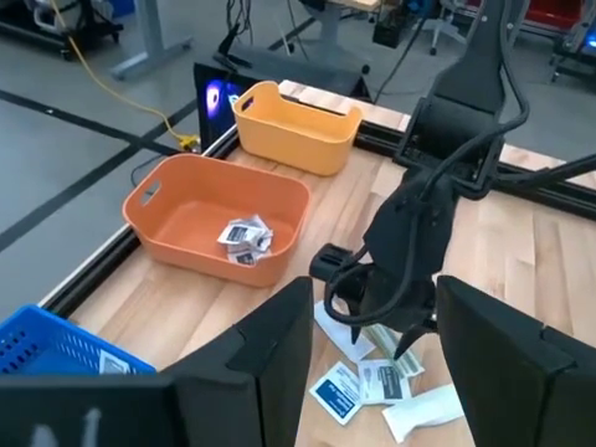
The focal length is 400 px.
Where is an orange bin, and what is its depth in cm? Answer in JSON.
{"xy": [209, 191], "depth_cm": 57.1}
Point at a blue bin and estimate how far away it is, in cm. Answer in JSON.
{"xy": [37, 345], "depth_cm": 39.3}
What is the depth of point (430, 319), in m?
0.39
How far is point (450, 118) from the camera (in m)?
0.34
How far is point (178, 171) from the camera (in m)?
0.54
